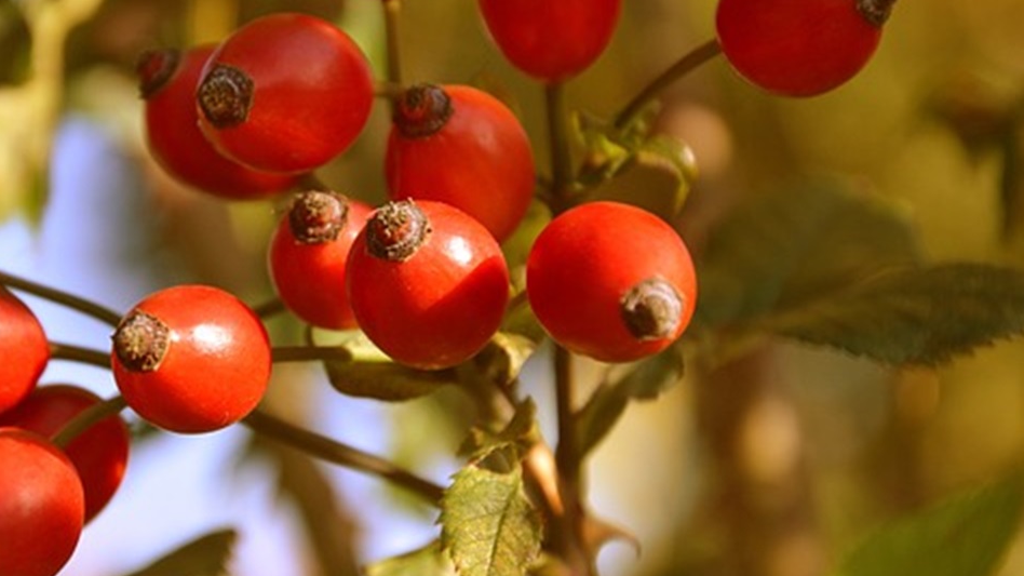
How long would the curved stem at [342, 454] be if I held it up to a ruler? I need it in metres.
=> 0.019
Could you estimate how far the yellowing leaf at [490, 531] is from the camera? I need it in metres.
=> 0.208
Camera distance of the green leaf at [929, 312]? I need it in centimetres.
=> 23.9
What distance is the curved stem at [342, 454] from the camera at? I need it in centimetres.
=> 23.3
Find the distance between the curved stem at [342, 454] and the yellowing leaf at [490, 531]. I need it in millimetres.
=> 29
